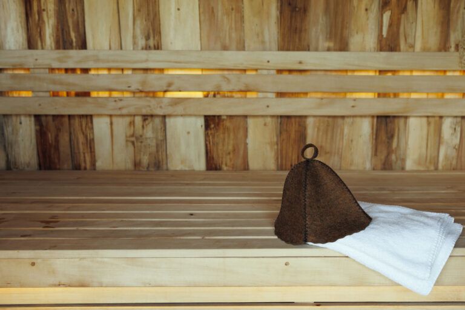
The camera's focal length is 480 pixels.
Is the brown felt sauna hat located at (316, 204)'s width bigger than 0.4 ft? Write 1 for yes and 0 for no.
1

